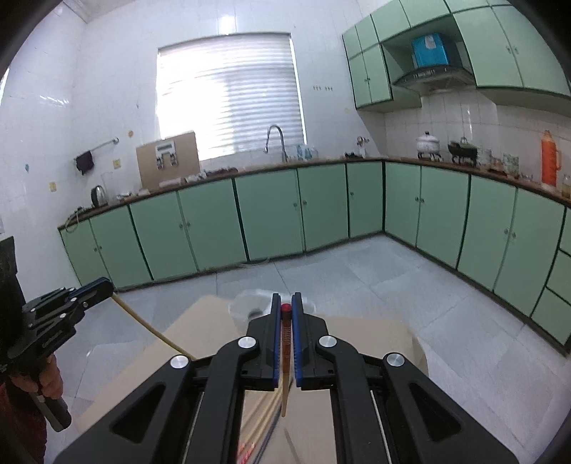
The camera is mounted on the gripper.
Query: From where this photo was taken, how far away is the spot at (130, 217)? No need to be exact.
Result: around 1.41 m
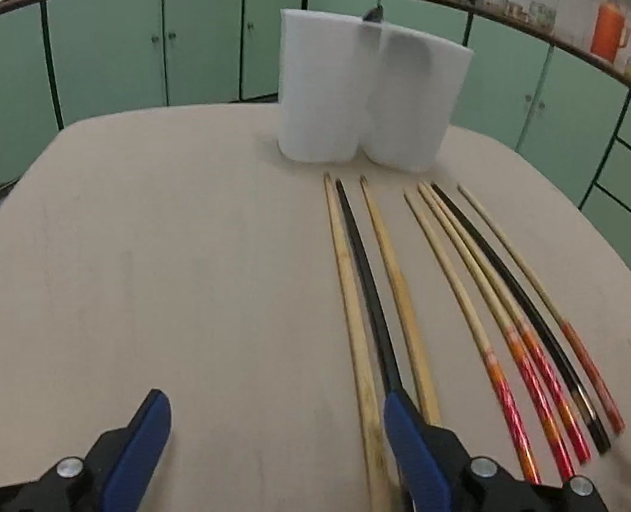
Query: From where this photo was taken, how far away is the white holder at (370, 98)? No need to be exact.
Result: around 0.27 m
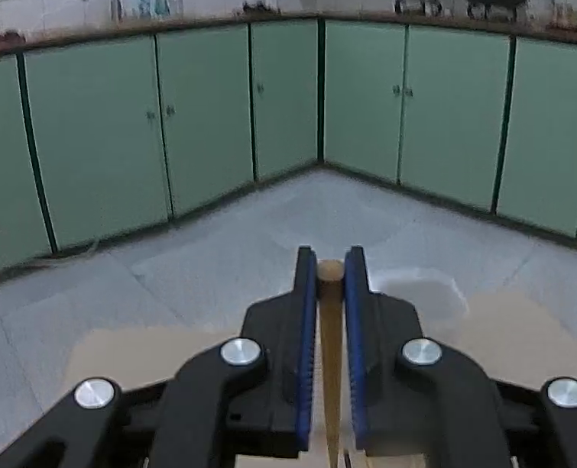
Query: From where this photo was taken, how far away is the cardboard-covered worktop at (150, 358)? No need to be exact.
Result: around 0.49 m
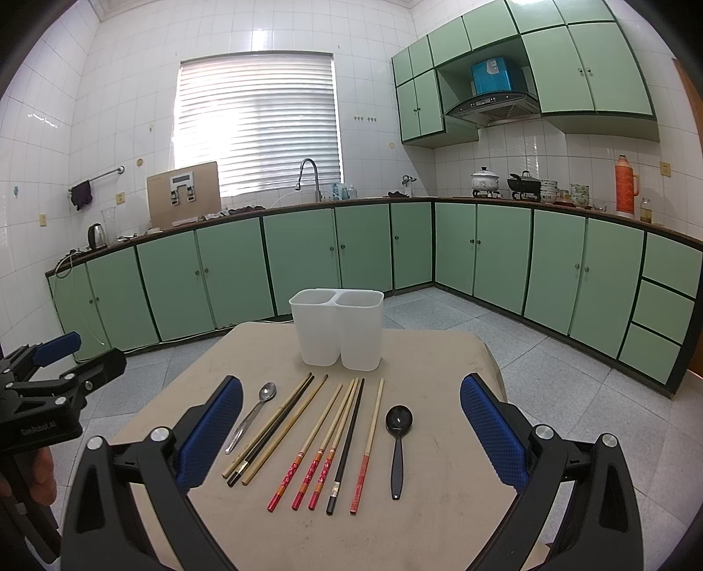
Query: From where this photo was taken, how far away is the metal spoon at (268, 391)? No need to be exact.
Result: around 0.40 m
